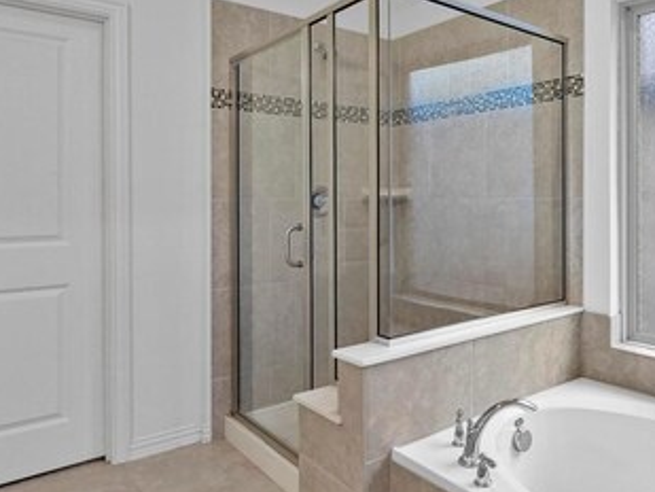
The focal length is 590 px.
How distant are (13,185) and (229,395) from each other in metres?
1.30

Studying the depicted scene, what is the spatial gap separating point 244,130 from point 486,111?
4.05 ft

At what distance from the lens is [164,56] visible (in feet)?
9.45

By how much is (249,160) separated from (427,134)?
1.12 meters

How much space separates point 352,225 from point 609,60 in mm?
1178

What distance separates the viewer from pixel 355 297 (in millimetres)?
2082

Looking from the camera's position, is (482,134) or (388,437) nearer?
(388,437)

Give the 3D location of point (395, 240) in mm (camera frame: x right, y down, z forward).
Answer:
(232, -20, 1933)

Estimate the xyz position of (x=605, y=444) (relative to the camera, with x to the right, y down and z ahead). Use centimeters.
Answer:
(94, 68, 189)

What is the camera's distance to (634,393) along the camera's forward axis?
6.71 ft

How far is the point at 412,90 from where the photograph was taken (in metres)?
1.99

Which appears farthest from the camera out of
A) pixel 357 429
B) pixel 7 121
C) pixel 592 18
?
pixel 7 121

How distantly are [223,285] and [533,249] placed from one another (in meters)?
1.51

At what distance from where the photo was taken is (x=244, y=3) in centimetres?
301

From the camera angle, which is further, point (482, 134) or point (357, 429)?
point (482, 134)

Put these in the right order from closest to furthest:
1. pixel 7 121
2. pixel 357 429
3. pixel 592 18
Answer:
pixel 357 429 → pixel 592 18 → pixel 7 121

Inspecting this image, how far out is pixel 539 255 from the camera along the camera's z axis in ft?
7.55

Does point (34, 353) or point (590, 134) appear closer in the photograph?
point (590, 134)

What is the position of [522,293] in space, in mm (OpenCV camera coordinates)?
(782, 191, 2262)

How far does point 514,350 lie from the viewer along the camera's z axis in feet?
6.74

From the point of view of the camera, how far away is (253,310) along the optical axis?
2956 mm

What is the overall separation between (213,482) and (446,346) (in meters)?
1.27

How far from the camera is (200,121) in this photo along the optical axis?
9.69ft
